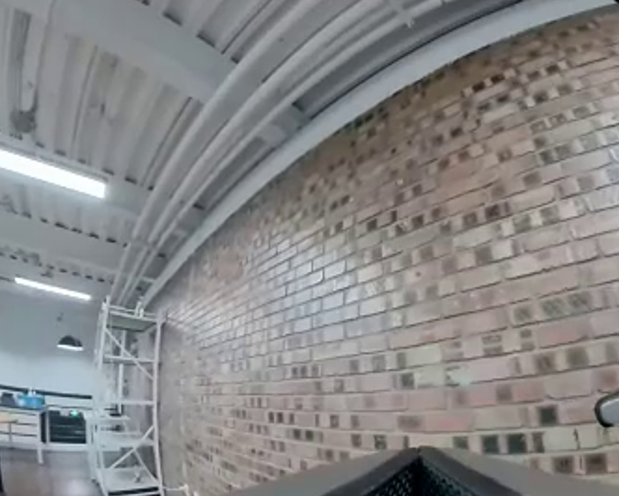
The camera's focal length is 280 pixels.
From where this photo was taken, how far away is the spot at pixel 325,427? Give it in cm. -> Roughly 87.9 centimeters from the viewpoint.
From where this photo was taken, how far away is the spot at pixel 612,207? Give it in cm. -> Roughly 40.3 centimeters from the viewpoint.
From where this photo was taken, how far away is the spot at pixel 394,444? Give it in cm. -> Roughly 65.1 centimeters from the viewpoint.
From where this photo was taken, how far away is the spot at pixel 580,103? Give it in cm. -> Roughly 53.7 centimeters from the viewpoint.
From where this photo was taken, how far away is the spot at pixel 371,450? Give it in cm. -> Roughly 70.4 centimeters from the viewpoint.
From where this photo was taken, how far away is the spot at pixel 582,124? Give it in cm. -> Roughly 51.9 centimeters from the viewpoint.
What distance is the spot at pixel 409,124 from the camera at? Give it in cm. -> It's 106.1 centimeters away.
